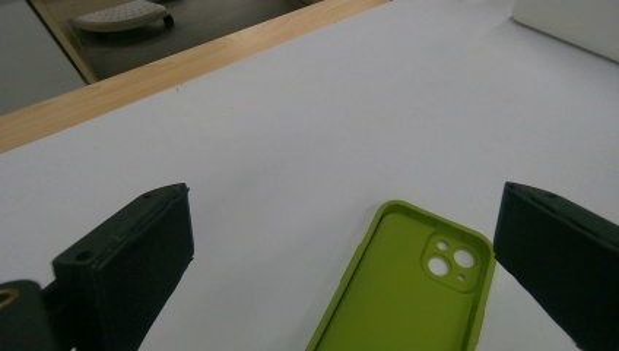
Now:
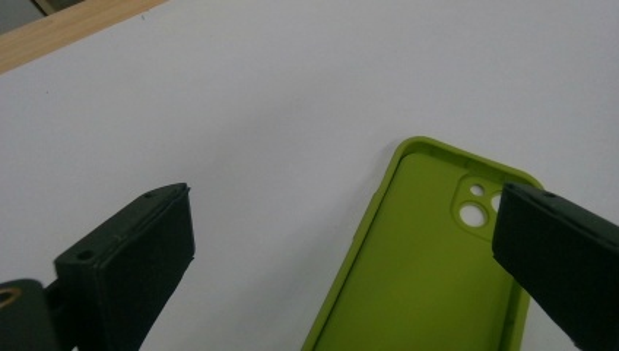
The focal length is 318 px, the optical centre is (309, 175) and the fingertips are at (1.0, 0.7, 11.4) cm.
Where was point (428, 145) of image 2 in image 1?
[404, 207]
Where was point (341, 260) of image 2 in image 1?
[329, 298]
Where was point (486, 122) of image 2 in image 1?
[452, 189]
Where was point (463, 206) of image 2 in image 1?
[431, 258]
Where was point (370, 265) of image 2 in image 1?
[353, 303]
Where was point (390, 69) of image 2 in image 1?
[376, 142]
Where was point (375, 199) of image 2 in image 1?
[360, 249]
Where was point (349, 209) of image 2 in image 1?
[338, 257]
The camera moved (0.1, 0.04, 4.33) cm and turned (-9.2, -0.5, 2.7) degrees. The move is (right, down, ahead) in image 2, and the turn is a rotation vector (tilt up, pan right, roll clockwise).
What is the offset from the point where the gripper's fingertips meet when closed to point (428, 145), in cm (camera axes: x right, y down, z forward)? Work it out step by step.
Match in image 1: (404, 207)
Lens distortion: small
With the camera's turn undone = (404, 207) rotated by (9.2, 0.5, -2.7) degrees = (407, 151)
Disparity in x = 407 − 428 = -21 px
Pixels from centre = 407 − 309 = 98 px
Depth = (focal length × move right − pixels from centre × move ahead) ÷ disparity = (318 × 0.1 − 98 × 4.33) ÷ (-21) = (31.8 − 424.34) ÷ (-21) = -392.54 ÷ (-21) = 18.7 cm
Right of the camera = (x − centre x) × depth ÷ focal length = (428 − 309) × 18.7 ÷ 318 = 7.0 cm
Down from the camera = (y − centre y) × depth ÷ focal length = (145 − 175) × 18.7 ÷ 318 = -1.8 cm
Offset = (right, down, depth) − fingertips = (7.0, -1.8, 18.7) − (1.0, 0.7, 11.4) = (6.0, -2.5, 7.3) cm
Between the fingers? no
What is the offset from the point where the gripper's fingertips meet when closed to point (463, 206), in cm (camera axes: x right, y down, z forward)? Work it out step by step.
Match in image 1: (431, 258)
Lens distortion: small
With the camera's turn undone = (431, 258) rotated by (9.2, 0.5, -2.7) degrees = (433, 200)
Disparity in x = 433 − 463 = -30 px
Pixels from centre = 433 − 309 = 124 px
Depth = (focal length × move right − pixels from centre × move ahead) ÷ disparity = (318 × 0.1 − 124 × 4.33) ÷ (-30) = (31.8 − 536.92) ÷ (-30) = -505.12 ÷ (-30) = 16.8 cm
Right of the camera = (x − centre x) × depth ÷ focal length = (463 − 309) × 16.8 ÷ 318 = 8.1 cm
Down from the camera = (y − centre y) × depth ÷ focal length = (206 − 175) × 16.8 ÷ 318 = 1.6 cm
Offset = (right, down, depth) − fingertips = (8.1, 1.6, 16.8) − (1.0, 0.7, 11.4) = (7.1, 0.9, 5.4) cm
Between the fingers? no
